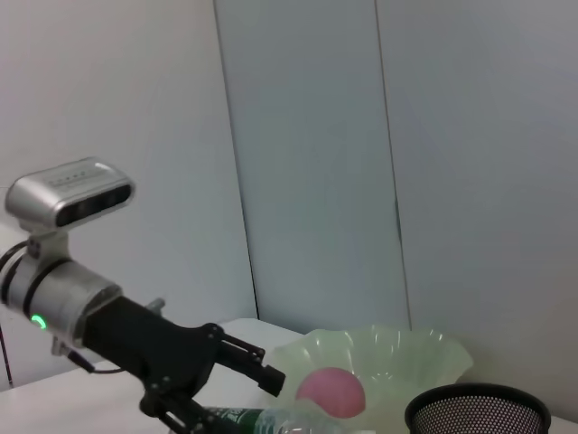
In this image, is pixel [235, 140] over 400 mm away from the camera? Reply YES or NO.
YES.

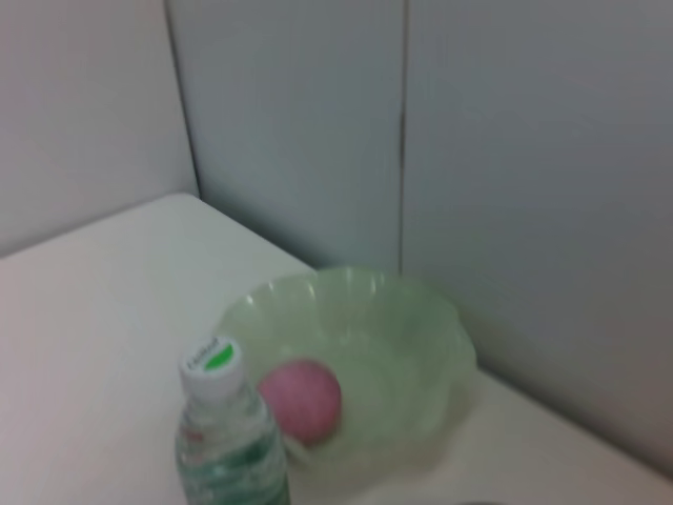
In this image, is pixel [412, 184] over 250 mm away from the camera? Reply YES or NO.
YES.

